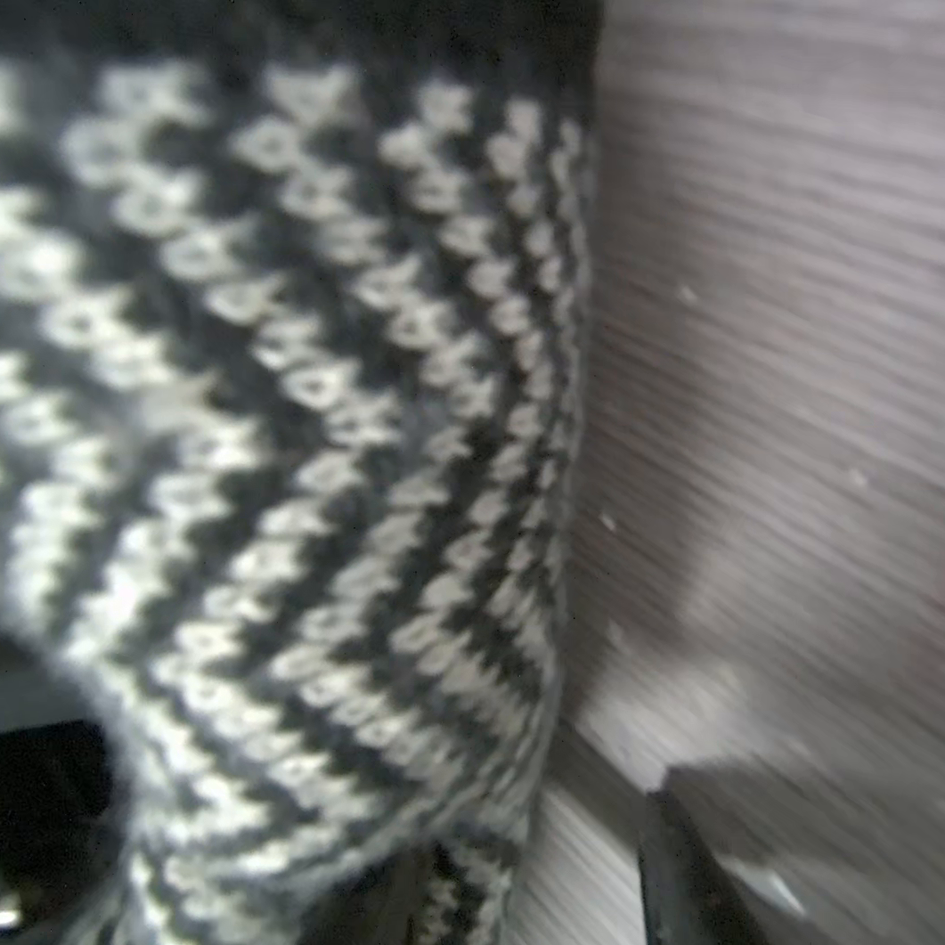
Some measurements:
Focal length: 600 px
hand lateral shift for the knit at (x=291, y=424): left 24 mm
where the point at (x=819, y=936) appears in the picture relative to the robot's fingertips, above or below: below
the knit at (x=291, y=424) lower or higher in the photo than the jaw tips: higher
